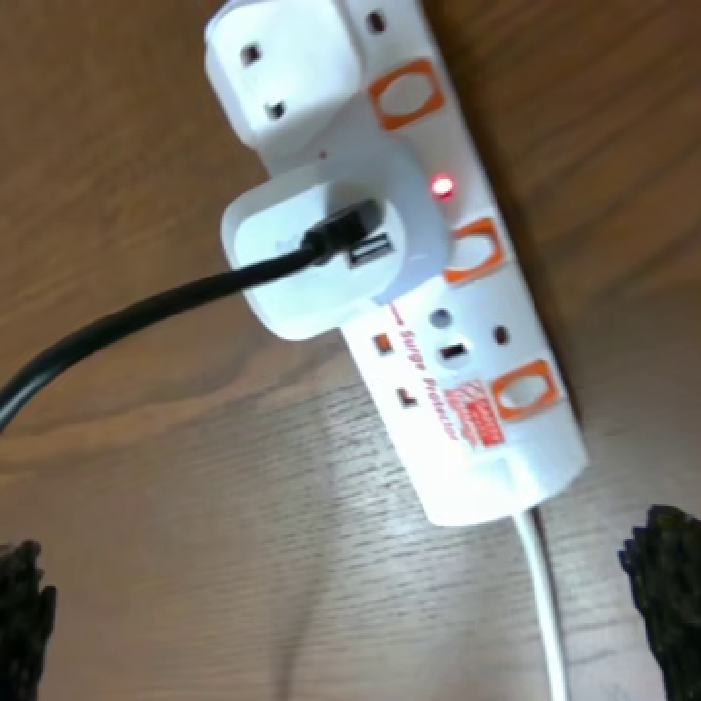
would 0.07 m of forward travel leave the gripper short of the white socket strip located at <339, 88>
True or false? True
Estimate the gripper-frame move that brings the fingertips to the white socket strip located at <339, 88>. Right by 0.007 m, up by 0.063 m, forward by 0.139 m
